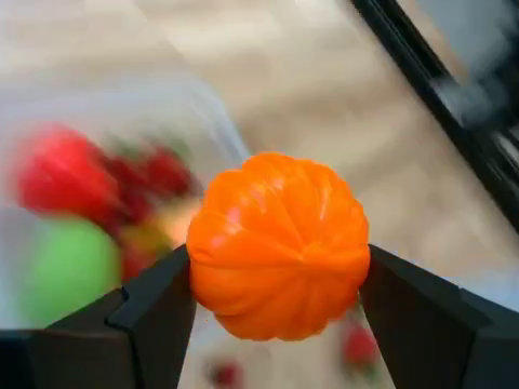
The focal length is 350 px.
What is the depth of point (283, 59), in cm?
41.1
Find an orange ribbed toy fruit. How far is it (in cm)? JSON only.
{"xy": [279, 250], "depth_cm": 8.2}
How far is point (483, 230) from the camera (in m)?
0.474
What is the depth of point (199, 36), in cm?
36.4
